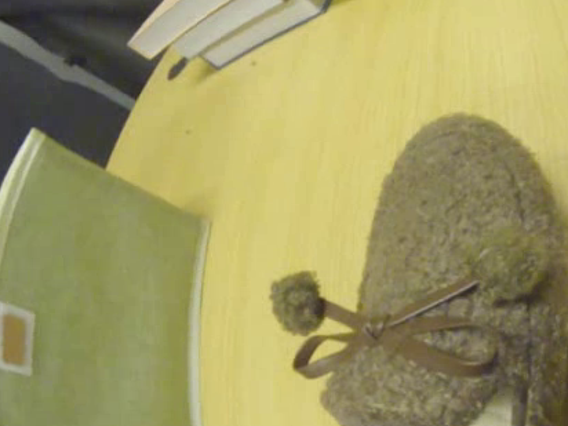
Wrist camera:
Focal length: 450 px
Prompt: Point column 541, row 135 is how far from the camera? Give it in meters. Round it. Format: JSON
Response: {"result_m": 0.19}

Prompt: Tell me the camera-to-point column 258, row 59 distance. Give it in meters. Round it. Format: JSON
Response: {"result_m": 0.47}

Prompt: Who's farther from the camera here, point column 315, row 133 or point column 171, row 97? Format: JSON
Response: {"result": "point column 171, row 97"}

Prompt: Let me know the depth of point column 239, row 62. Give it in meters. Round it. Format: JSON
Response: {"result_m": 0.50}

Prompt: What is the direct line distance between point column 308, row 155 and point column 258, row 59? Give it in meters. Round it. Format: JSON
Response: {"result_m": 0.21}

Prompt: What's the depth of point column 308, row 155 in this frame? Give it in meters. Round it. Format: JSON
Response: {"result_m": 0.32}

